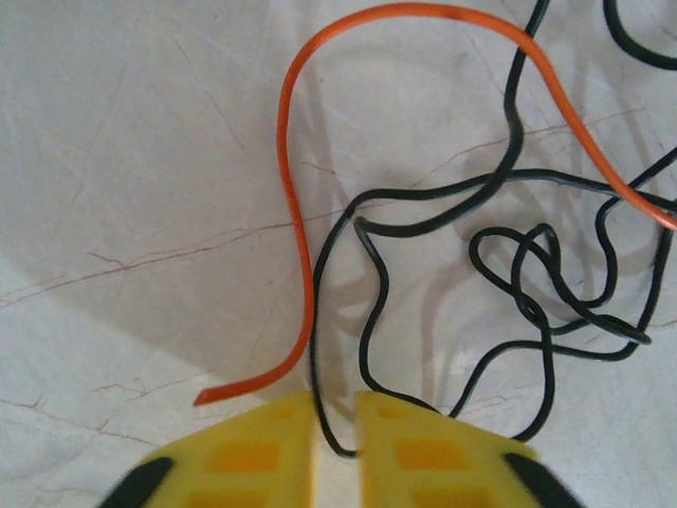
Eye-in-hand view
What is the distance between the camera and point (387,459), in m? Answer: 0.06 meters
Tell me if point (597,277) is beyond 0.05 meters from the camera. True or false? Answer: true
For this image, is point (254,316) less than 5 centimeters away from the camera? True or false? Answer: false
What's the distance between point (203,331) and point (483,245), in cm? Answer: 6 centimeters
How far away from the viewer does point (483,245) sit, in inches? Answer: 3 inches
